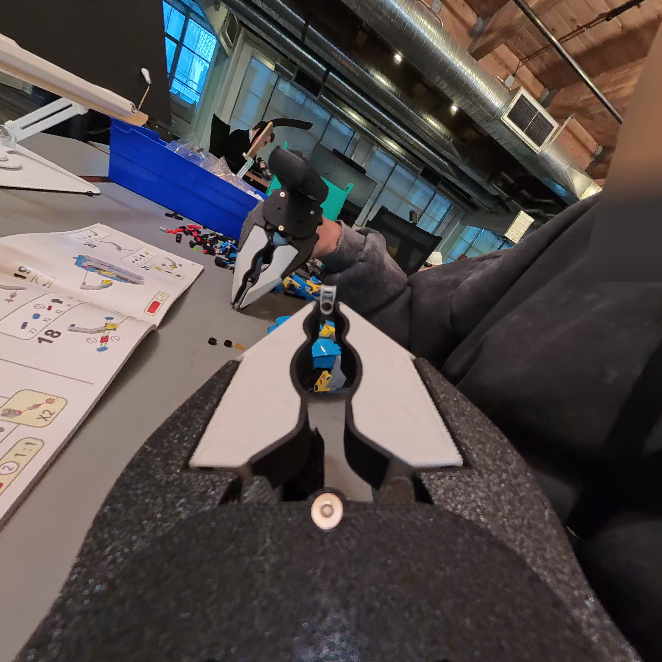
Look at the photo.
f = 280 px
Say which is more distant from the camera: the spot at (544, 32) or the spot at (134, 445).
spot at (544, 32)
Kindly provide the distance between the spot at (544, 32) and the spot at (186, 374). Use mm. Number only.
3744
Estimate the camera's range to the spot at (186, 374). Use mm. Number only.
222
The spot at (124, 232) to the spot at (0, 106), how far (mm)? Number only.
4132
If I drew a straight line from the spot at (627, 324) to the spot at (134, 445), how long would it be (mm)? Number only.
354
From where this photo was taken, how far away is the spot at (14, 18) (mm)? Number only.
259
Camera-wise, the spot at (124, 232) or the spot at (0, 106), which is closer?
spot at (124, 232)
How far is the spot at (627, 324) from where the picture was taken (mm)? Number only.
215
